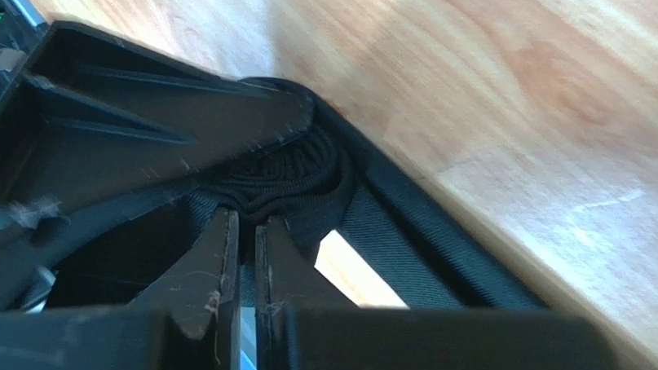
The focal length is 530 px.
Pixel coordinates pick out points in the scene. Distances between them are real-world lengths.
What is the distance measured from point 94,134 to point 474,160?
0.322 ft

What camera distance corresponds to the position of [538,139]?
0.355 feet

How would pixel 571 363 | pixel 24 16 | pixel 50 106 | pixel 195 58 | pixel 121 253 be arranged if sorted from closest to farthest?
pixel 571 363 → pixel 50 106 → pixel 121 253 → pixel 195 58 → pixel 24 16

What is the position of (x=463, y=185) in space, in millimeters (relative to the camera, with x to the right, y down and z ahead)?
(32, 0, 132)

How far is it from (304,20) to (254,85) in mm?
26

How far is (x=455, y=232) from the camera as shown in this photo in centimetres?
14.1

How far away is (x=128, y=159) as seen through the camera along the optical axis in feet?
0.439

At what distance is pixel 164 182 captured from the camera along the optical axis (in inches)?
5.21

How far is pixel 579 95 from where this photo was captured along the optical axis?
97 mm

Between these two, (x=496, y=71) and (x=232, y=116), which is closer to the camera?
(x=496, y=71)

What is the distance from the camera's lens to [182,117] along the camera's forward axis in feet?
0.473

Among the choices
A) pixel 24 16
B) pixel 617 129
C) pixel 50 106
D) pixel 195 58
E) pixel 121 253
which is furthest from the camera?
pixel 24 16

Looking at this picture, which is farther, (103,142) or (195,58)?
(195,58)

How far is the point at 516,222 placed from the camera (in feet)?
0.414

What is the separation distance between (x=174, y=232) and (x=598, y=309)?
11.9 cm

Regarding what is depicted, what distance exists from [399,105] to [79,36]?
93 mm

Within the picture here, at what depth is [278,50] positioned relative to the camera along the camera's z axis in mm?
160

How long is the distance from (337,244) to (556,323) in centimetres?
17.0

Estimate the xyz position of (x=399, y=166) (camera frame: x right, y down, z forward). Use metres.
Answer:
(0.018, -0.005, 0.147)

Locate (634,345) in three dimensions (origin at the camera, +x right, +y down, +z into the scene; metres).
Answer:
(0.063, 0.034, 0.121)

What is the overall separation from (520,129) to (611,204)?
2.1 cm

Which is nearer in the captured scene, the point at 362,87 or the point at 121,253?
the point at 362,87

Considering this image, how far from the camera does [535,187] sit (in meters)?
0.116
